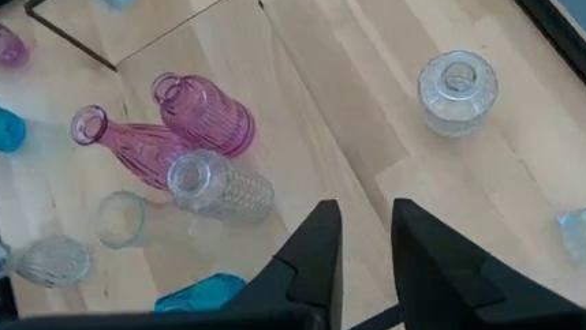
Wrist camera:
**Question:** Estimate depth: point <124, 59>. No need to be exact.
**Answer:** Roughly 58 cm from the viewpoint.

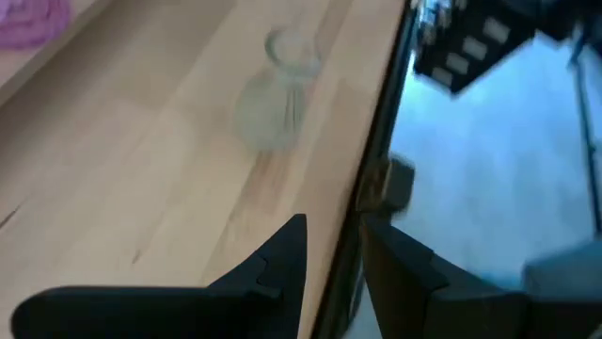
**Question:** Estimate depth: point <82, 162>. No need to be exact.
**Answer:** Roughly 23 cm from the viewpoint.

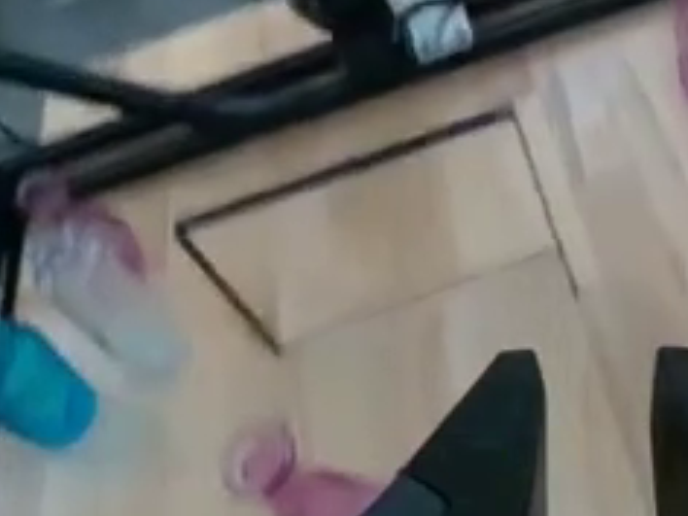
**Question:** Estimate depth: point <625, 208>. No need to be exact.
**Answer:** Roughly 66 cm from the viewpoint.

